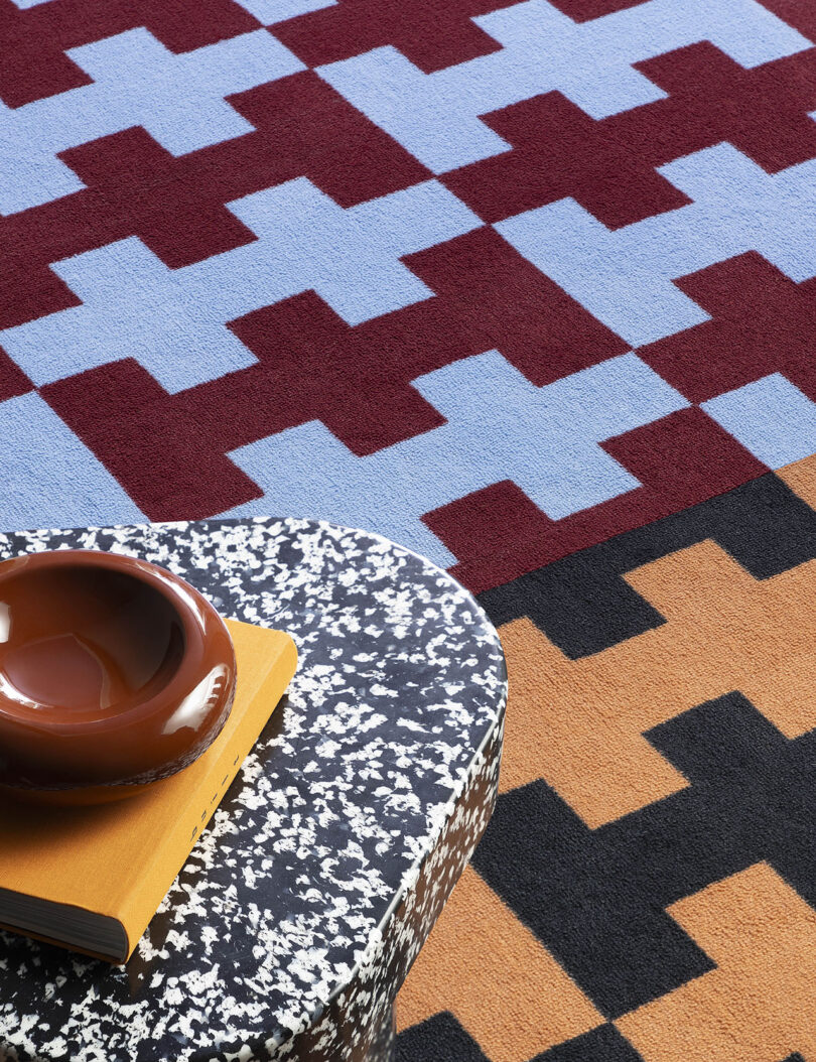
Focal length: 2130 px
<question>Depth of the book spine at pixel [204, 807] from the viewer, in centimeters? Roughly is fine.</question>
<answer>120 cm from the camera.</answer>
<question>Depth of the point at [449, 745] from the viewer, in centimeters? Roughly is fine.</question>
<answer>125 cm from the camera.</answer>
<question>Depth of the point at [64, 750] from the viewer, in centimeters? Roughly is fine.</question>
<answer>116 cm from the camera.</answer>
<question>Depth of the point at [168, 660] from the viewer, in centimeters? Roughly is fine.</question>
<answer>120 cm from the camera.</answer>
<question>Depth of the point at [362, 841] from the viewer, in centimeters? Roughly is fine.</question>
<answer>121 cm from the camera.</answer>
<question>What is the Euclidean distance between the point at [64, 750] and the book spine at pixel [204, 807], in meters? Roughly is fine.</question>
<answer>Around 0.09 m, point to point.</answer>
